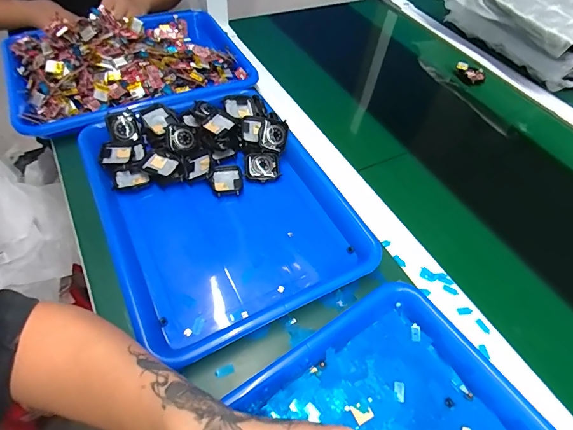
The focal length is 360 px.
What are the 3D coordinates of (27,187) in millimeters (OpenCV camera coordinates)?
(-444, -46, 613)

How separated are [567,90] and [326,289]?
62.0 cm

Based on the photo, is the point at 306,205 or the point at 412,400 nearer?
the point at 412,400

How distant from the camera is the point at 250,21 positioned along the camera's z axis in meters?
0.751

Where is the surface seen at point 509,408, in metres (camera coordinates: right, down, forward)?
(0.187, 0.162, 0.299)

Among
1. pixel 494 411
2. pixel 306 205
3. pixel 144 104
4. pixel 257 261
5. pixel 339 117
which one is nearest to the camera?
pixel 494 411

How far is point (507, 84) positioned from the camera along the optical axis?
63.0 cm

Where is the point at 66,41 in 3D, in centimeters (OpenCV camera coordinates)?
(-32.4, -25.6, 52.5)

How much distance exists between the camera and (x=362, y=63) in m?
0.940

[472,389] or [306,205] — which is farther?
[306,205]

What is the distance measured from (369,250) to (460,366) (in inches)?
5.22

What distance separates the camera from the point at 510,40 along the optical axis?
2.163 feet

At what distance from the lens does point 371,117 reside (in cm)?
105.8

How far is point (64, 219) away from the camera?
22.77 inches

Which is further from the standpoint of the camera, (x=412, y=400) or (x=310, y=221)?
(x=310, y=221)

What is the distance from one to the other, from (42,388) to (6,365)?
32 mm

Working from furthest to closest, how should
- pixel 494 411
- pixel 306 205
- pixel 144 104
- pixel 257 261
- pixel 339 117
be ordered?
pixel 339 117 → pixel 144 104 → pixel 306 205 → pixel 257 261 → pixel 494 411

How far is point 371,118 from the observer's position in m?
1.058

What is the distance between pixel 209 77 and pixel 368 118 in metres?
0.626

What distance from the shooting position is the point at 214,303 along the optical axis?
0.350 metres

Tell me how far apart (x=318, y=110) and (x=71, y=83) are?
0.689m

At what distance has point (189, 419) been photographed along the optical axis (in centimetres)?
20.8
